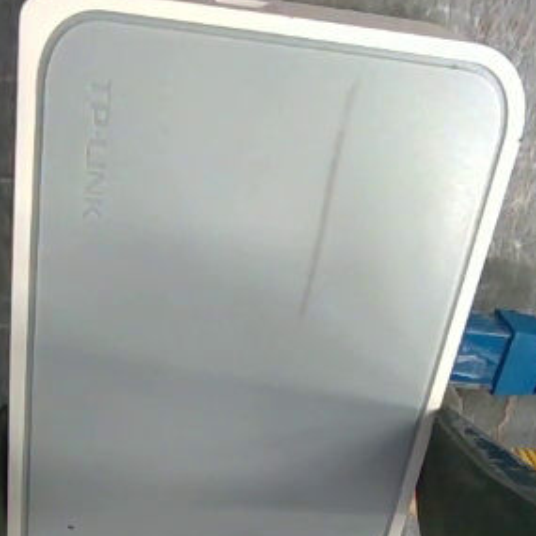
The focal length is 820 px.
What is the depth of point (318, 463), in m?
0.14
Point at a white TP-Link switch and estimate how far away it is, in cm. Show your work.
Position in the image: (249, 299)
Edge pixels: (11, 285), (470, 302)
Size in the image = √((470 - 11)² + (302 - 285)²) = 459 px
True size ≈ 6.9 cm
Depth = focal length × true size / size in the image = 820 × 6.9 / 459 = 12.3 cm
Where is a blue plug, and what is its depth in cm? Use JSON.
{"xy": [535, 358], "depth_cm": 14.0}
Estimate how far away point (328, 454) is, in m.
0.14
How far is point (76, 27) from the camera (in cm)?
10.2
